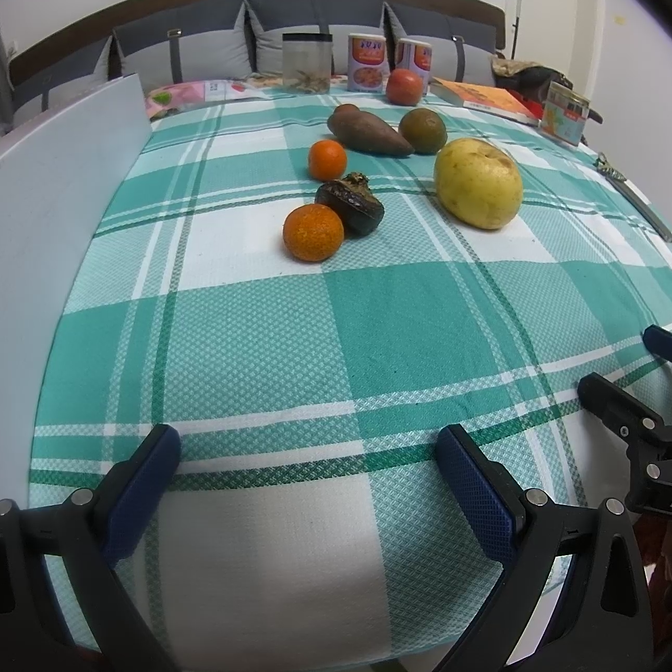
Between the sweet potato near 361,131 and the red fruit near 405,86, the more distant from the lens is the red fruit.
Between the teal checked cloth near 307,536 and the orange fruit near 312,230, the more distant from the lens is the orange fruit.
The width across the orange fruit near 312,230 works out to 1.2 in.
